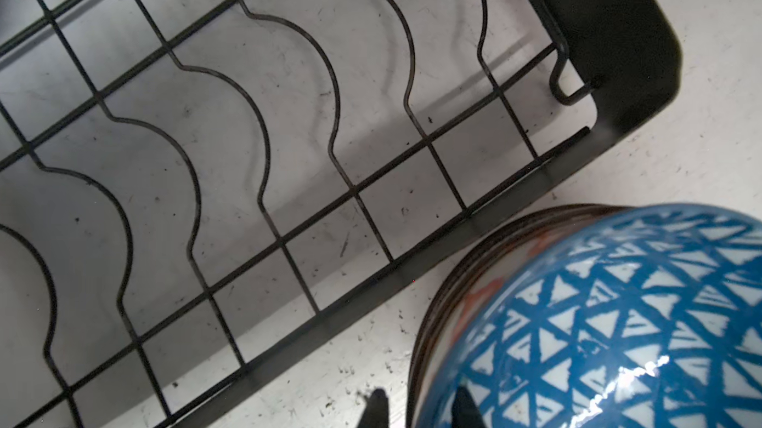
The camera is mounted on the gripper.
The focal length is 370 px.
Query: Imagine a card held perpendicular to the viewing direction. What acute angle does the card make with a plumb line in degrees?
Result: roughly 84°
